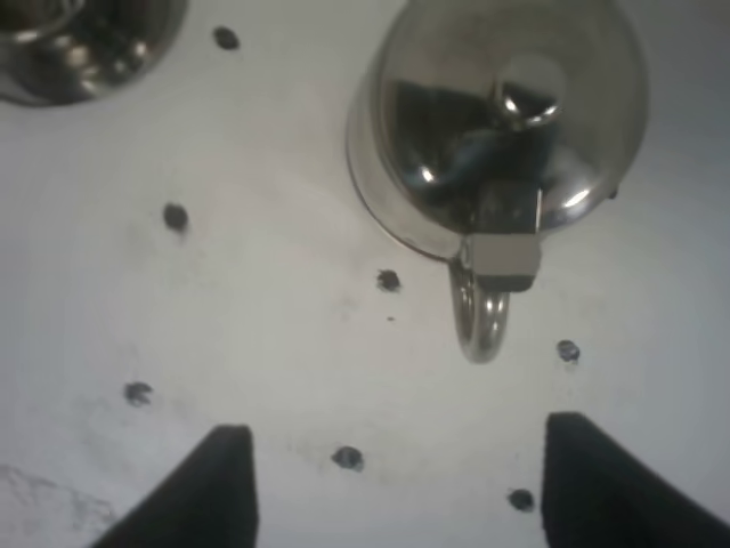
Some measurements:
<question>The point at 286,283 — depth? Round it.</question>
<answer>about 0.28 m</answer>
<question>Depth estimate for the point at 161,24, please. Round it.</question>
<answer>about 0.27 m</answer>
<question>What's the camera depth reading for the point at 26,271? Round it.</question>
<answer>about 0.28 m</answer>
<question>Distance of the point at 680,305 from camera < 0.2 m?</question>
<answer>no</answer>
